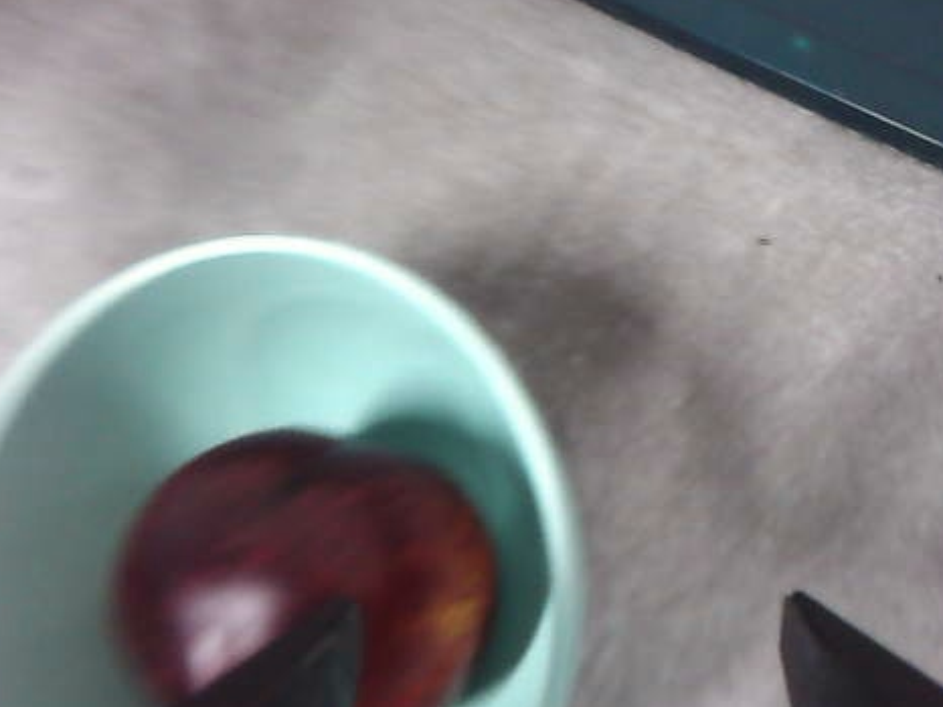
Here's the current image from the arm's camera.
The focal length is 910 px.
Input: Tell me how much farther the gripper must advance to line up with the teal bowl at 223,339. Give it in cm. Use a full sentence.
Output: The forward offset of the teal bowl at 223,339 from the gripper's fingertips along the gripper's axis is 7.1 cm.
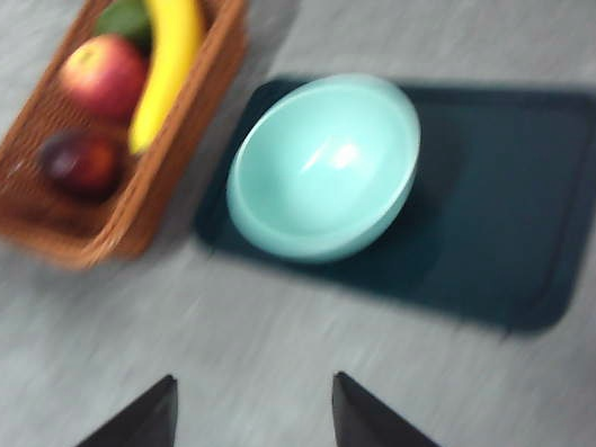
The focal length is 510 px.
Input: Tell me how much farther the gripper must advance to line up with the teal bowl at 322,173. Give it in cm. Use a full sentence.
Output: The forward offset of the teal bowl at 322,173 from the gripper's fingertips along the gripper's axis is 27.1 cm.
